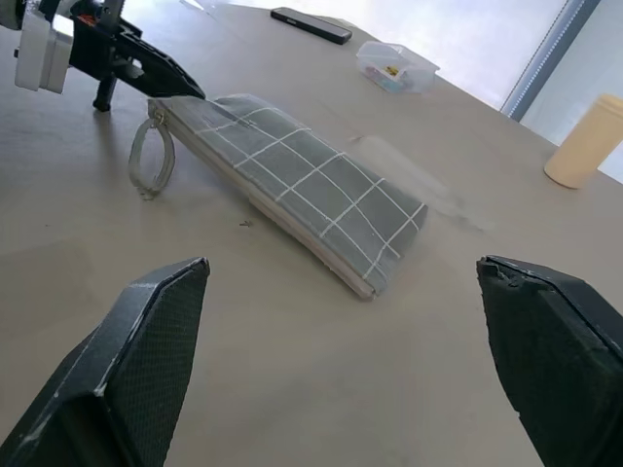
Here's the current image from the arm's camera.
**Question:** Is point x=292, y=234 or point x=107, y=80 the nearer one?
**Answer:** The nearer one is point x=292, y=234.

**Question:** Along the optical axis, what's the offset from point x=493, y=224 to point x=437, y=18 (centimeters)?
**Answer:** That's about 52.8cm.

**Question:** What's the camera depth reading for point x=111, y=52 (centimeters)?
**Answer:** It's about 29.4cm away.

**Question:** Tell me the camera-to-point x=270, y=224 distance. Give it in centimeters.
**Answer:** About 29.7cm from the camera.

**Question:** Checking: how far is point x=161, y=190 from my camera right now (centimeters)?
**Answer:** It's roughly 29.1cm from the lens.

